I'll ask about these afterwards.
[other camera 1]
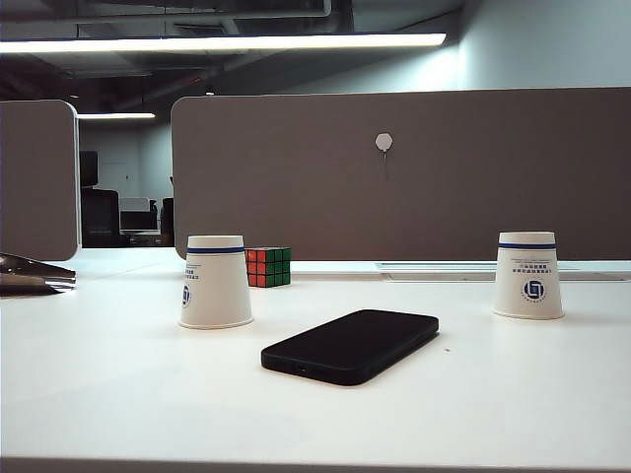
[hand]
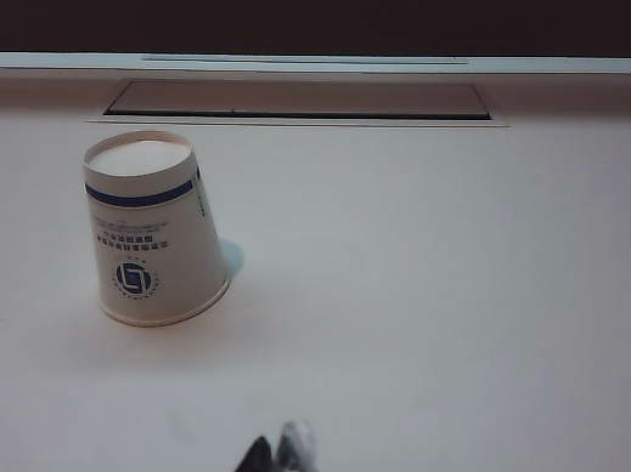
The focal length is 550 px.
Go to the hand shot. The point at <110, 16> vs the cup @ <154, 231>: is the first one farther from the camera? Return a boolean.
true

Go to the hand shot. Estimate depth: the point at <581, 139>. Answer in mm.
approximately 505 millimeters

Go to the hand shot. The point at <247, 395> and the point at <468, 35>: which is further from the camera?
the point at <468, 35>

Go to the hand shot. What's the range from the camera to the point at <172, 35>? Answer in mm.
approximately 616 millimeters

